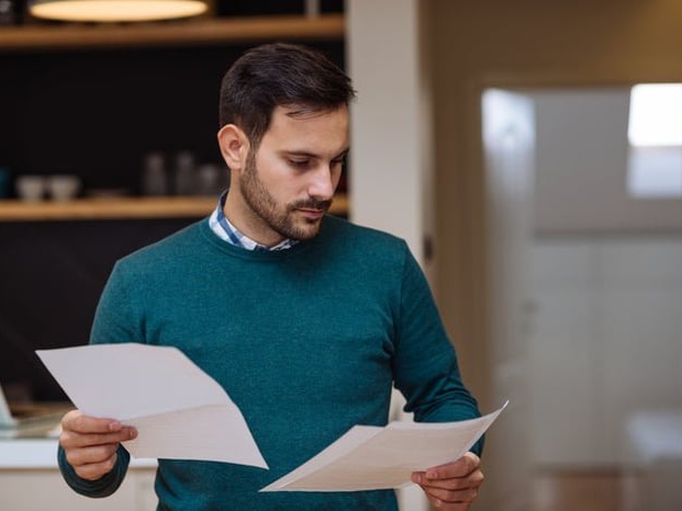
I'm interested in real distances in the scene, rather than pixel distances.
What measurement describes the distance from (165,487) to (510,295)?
6.14 meters

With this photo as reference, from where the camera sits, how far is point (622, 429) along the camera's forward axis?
11102mm

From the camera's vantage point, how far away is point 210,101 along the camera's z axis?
6.10m

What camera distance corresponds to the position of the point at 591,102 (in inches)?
431

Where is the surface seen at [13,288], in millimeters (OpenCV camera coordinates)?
(-1121, 115, 6236)

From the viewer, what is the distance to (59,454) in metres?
2.72

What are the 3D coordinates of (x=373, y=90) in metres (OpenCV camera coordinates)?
(0.10, -0.49, 5.46)

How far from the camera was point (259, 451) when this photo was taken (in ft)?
8.50

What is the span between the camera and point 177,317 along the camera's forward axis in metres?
2.71

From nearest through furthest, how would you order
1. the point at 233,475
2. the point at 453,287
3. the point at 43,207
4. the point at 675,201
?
the point at 233,475
the point at 43,207
the point at 453,287
the point at 675,201

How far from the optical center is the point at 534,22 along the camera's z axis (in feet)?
26.4

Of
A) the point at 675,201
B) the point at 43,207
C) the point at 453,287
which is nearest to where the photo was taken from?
the point at 43,207

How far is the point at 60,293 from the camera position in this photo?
20.4 feet

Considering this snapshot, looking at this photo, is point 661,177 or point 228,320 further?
point 661,177

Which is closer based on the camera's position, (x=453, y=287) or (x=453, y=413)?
(x=453, y=413)

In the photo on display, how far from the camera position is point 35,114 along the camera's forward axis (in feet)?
20.4

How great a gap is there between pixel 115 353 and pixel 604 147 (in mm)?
8991

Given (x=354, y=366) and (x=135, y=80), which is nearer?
(x=354, y=366)

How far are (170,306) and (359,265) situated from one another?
31cm

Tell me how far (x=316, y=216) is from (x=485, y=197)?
5686 mm

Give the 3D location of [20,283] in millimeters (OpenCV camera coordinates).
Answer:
(-1098, 96, 6236)

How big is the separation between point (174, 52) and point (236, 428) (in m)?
3.88

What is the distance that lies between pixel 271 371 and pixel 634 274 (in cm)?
862
